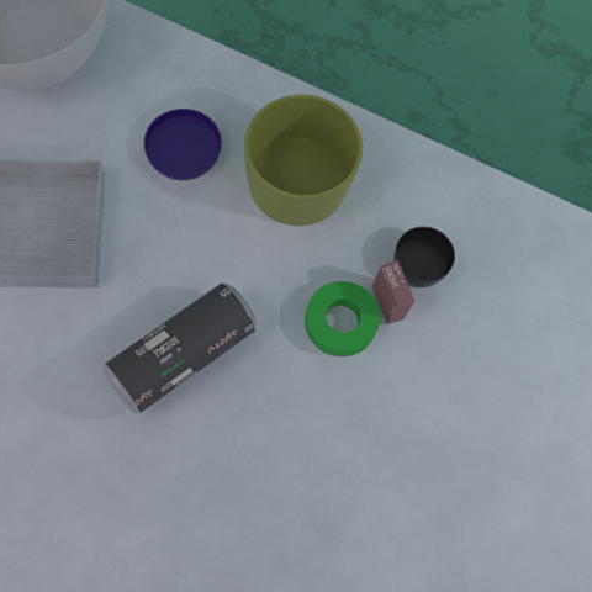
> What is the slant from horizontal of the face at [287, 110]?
87 degrees
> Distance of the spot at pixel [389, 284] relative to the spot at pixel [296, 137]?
19.4 centimeters
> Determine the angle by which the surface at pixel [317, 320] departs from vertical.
90 degrees
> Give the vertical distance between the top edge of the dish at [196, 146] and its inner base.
0.9 centimeters
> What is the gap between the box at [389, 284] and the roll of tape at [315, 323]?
0.6 centimeters
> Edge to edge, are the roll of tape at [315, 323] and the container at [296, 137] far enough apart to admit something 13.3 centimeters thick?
nope
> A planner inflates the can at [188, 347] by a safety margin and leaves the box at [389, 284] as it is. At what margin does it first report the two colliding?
11.8 centimeters
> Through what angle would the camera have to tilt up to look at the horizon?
69 degrees
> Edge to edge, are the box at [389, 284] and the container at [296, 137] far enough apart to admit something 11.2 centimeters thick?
nope
